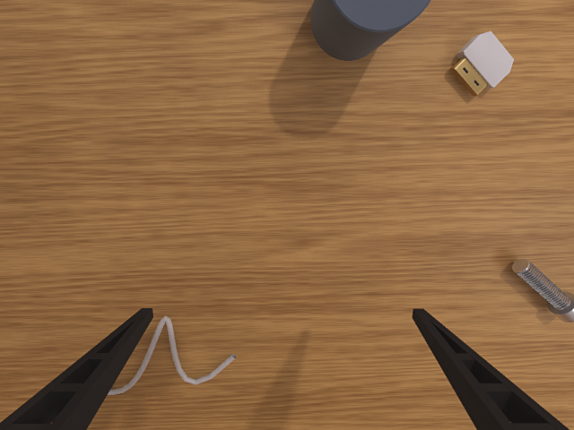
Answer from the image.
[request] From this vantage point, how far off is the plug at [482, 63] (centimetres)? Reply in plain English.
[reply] The z-distance from the camera to the plug at [482, 63] is 19.6 cm.
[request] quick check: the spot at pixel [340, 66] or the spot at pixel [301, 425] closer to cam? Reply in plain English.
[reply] Weighing the spot at pixel [340, 66] against the spot at pixel [301, 425] for camera distance, the nearer is the spot at pixel [340, 66].
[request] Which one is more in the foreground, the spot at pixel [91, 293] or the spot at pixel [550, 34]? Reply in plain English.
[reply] Of the spot at pixel [91, 293] and the spot at pixel [550, 34], nearest the camera position is the spot at pixel [550, 34].
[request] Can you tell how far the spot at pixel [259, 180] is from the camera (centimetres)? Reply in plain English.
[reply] Measured from the camera, the spot at pixel [259, 180] is 22.0 cm away.
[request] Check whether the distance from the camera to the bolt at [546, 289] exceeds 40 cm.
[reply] nope
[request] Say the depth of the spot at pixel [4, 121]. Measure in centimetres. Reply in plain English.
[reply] Relative to the camera, the spot at pixel [4, 121] sits at a depth of 20.7 cm.
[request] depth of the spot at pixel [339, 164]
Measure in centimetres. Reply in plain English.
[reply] By my estimate, the spot at pixel [339, 164] is 21.8 cm from the camera.
